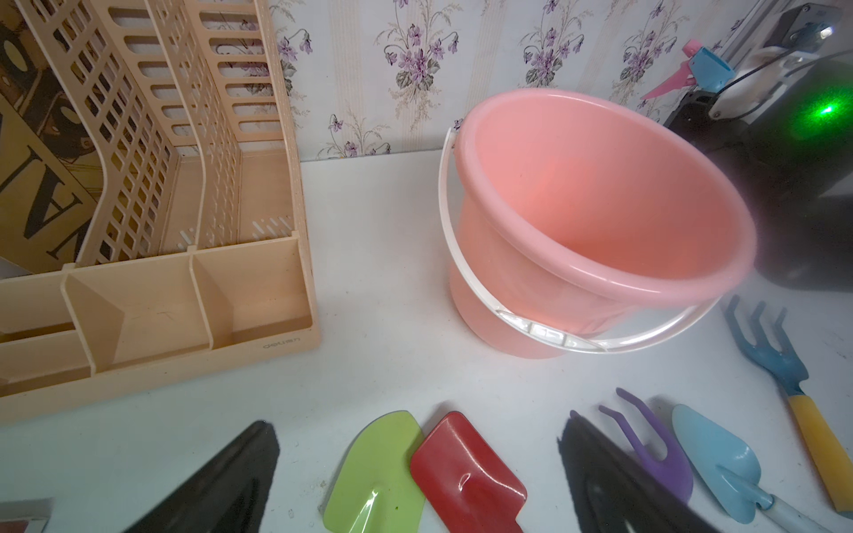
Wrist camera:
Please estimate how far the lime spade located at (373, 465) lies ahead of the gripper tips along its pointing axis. 8.9 cm
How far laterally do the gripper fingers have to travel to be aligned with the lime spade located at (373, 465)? left by 3.9 cm
